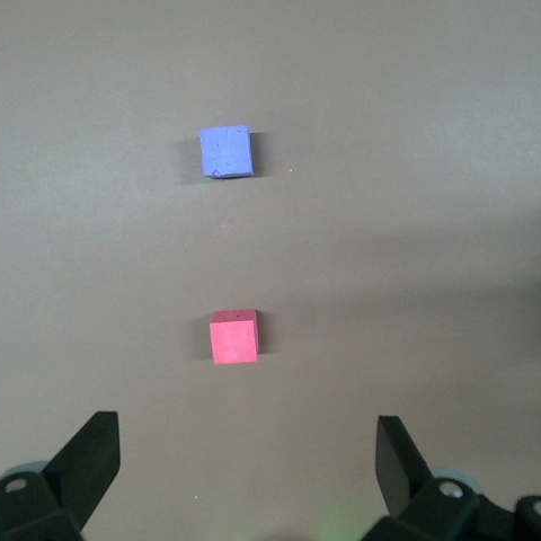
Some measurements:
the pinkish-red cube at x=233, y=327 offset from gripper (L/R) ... 4.7cm left
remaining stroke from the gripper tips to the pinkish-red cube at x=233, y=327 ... 42.2cm
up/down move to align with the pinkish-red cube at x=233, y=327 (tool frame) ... 4.5cm down
